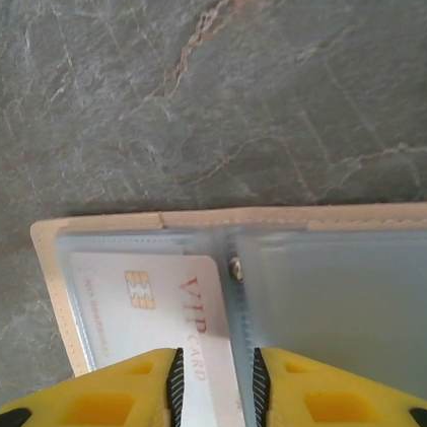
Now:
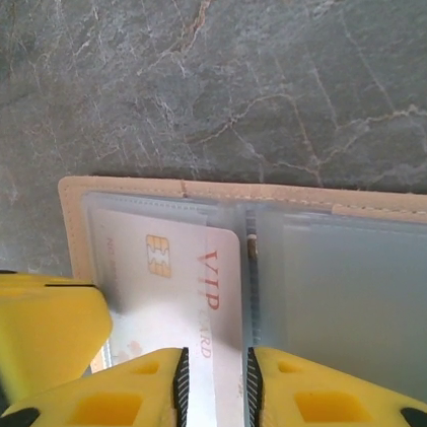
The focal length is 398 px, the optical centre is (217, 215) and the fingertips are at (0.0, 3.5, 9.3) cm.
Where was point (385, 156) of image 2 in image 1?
[380, 191]
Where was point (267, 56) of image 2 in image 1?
[254, 100]
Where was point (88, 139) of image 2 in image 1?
[70, 184]
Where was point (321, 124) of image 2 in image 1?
[313, 162]
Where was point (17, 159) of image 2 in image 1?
out of view
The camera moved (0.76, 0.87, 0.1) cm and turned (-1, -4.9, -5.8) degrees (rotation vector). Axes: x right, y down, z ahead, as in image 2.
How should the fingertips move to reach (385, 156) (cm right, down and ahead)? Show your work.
Match in image 1: (380, 191)
Lens distortion: small
Corrected for the turn = (380, 191) rotated by (1, 4.9, 5.8) degrees = (423, 202)
Disparity in y = 202 - 156 = 46 px
Pixels from centre = 202 - 215 = -13 px
Depth = (focal length * move down - pixels from centre * move ahead) / disparity = (398 * 0.87 - (-13) * 0.1) / 46 = (346.26 - (-1.3)) / 46 = 347.56 / 46 = 7.6 cm
Right of the camera = (x - centre x) * depth / focal length = (385 - 217) * 7.6 / 398 = 3.2 cm
Down from the camera = (y - centre y) * depth / focal length = (156 - 215) * 7.6 / 398 = -1.1 cm
From the fingertips = (right, down, depth) - fingertips = (3.2, -1.1, 7.6) - (0.0, 3.5, 9.3) = (3.2, -4.6, -1.7) cm
If I closed now, would that point be between the fingertips? no
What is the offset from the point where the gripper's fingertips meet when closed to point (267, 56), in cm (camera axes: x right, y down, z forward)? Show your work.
Match in image 1: (254, 100)
Lens distortion: small
Corrected for the turn = (254, 100) rotated by (1, 4.9, 5.8) degrees = (301, 97)
Disparity in y = 97 - 56 = 41 px
Pixels from centre = 97 - 215 = -118 px
Depth = (focal length * move down - pixels from centre * move ahead) / disparity = (398 * 0.87 - (-118) * 0.1) / 41 = (346.26 - (-11.8)) / 41 = 358.06 / 41 = 8.7 cm
Right of the camera = (x - centre x) * depth / focal length = (267 - 217) * 8.7 / 398 = 1.1 cm
Down from the camera = (y - centre y) * depth / focal length = (56 - 215) * 8.7 / 398 = -3.5 cm
From the fingertips = (right, down, depth) - fingertips = (1.1, -3.5, 8.7) - (0.0, 3.5, 9.3) = (1.1, -7.0, -0.6) cm
If I closed now, would that point be between the fingertips? no
